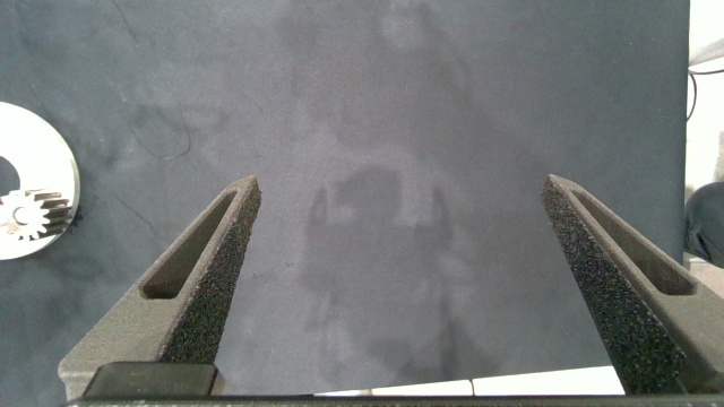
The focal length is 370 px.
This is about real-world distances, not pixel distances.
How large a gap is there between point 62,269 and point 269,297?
0.190 m

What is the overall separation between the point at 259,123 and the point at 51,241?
21.6cm

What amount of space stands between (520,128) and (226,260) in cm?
31.2

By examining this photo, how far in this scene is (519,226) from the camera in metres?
0.347

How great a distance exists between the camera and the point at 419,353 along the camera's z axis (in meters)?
0.356

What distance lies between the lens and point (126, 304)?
0.074 meters

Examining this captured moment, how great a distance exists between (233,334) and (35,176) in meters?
0.222

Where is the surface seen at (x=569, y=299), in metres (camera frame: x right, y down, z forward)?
(0.198, 0.093, 0.357)

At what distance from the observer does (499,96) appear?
0.334 m

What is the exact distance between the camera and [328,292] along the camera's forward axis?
0.346 m

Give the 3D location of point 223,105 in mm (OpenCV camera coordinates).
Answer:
(-127, -88, 325)

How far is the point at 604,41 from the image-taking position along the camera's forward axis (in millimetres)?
333

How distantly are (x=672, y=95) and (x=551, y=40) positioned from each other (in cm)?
12.7

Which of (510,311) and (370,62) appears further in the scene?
(510,311)

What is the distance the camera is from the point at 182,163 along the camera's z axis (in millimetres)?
328

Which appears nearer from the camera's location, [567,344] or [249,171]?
[249,171]

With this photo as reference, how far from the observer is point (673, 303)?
7.4 centimetres

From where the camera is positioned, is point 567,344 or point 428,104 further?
point 567,344

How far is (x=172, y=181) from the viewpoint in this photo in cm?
33.0

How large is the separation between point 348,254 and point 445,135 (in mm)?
142

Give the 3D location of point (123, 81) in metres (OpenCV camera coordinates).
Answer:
(-0.214, -0.108, 0.320)
